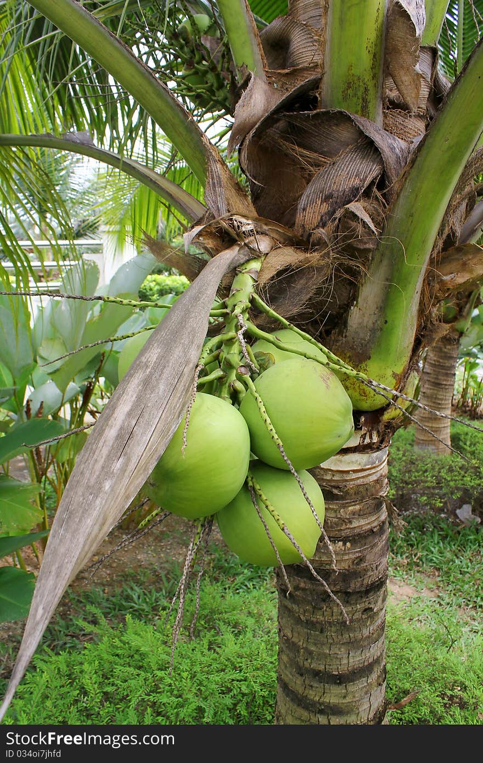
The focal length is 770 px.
Operator: If you measured straight from the green fruit stem at <329, 363> to the green coconut at <203, 461> with a ruler, what would you get?
Options: 29 centimeters | 14 centimeters
Robot: 29 centimeters
Operator: Kindly provide the distance between the spot at <352, 540> and the cluster of green coconuts at <256, 450>.
Options: 32 centimeters | 69 centimeters | 148 centimeters
Robot: 69 centimeters
Operator: How far does the spot at <307, 368> sit from the spot at <367, 340>?
Options: 45 centimeters | 24 centimeters
Robot: 45 centimeters
Operator: Could you estimate how far the green fruit stem at <329, 363> is from the camera?
Options: 84 centimeters | 134 centimeters
Robot: 134 centimeters
